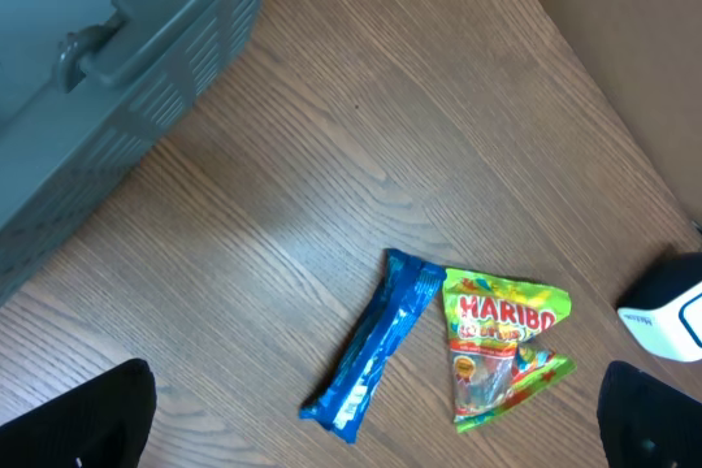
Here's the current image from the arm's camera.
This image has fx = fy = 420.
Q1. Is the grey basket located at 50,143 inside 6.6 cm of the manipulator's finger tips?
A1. No.

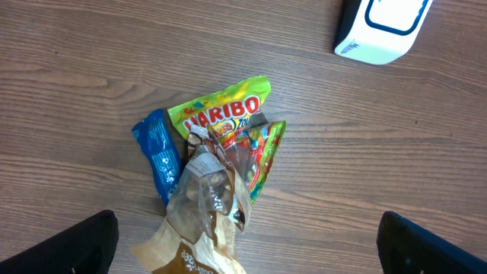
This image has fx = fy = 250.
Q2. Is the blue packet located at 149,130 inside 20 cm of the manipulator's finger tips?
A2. No.

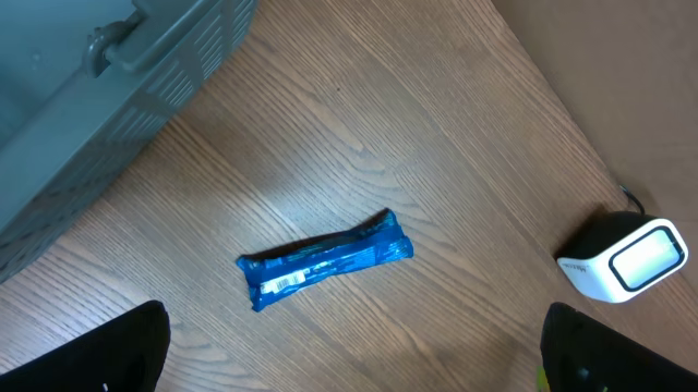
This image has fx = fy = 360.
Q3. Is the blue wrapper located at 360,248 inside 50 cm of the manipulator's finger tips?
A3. Yes.

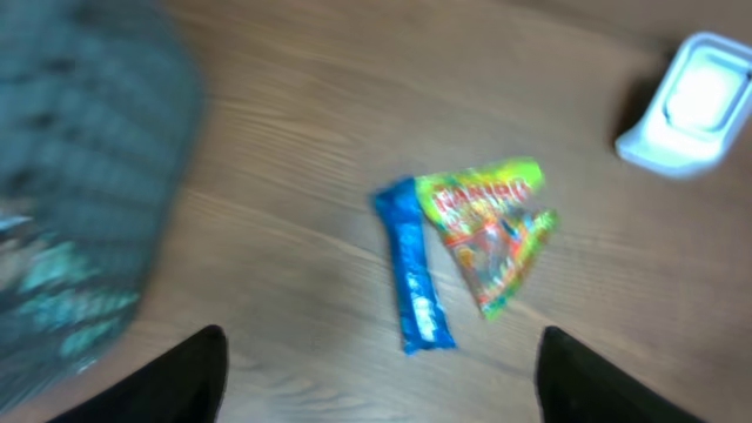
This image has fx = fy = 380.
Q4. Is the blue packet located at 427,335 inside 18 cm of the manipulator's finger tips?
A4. No.

